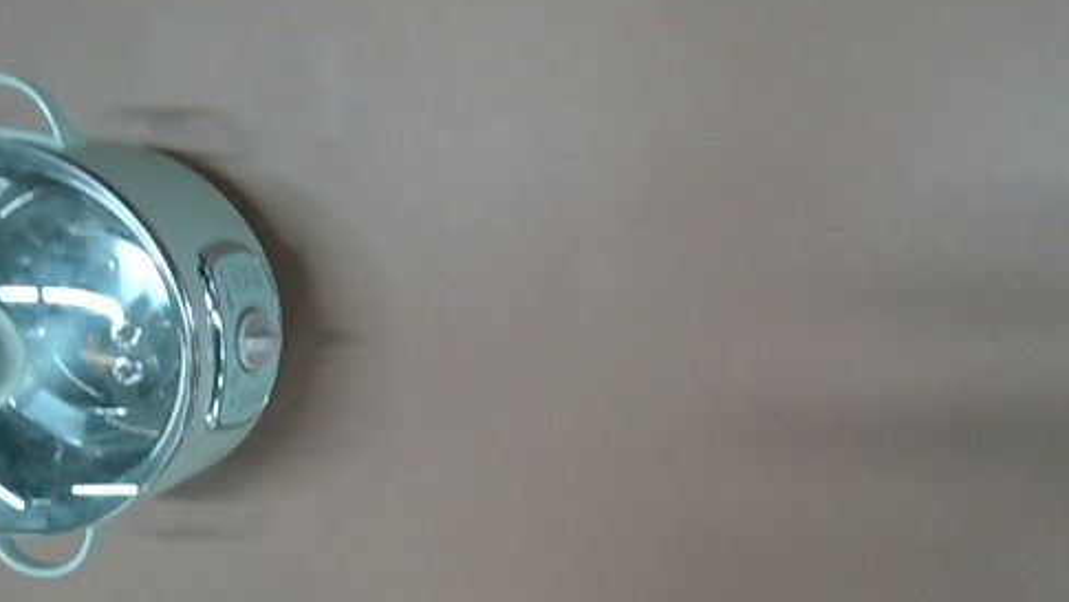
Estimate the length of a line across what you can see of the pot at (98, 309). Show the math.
Physical span ≈ 25.4 cm
Edge pixels: (95, 142), (95, 545)
Span in pixels = 545 - 142 = 403 px
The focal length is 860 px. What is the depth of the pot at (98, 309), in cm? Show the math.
Depth = focal length * physical span / span in pixels = 860 * 25.4 / 403 = 54.2 cm
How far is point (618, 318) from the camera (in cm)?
62.3
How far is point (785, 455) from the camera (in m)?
0.637
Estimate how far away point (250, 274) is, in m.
0.562
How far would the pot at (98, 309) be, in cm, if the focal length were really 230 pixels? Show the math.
Depth = focal length * physical span / span in pixels = 230 * 25.4 / 403 = 14.5 cm
